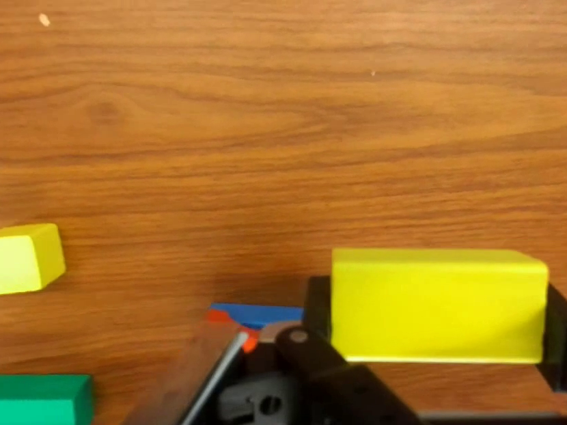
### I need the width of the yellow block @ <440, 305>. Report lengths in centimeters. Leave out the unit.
3.4

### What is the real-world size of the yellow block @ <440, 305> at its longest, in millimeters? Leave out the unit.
61

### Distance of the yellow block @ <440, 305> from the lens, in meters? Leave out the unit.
0.145

